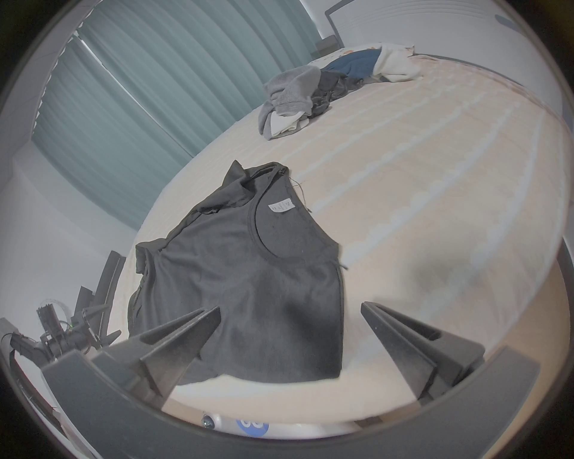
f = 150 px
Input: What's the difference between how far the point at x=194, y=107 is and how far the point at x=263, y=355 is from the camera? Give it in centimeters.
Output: approximately 93.9 centimeters
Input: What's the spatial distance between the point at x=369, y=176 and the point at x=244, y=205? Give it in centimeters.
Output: approximately 19.9 centimeters
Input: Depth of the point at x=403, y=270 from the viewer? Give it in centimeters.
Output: approximately 10.6 centimeters
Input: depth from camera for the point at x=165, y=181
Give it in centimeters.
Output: approximately 148.5 centimeters
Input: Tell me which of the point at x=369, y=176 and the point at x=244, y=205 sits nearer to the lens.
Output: the point at x=369, y=176
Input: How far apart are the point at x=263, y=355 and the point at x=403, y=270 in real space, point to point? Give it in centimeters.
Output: approximately 14.4 centimeters
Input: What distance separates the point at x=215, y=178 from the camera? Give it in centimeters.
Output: approximately 43.4 centimeters
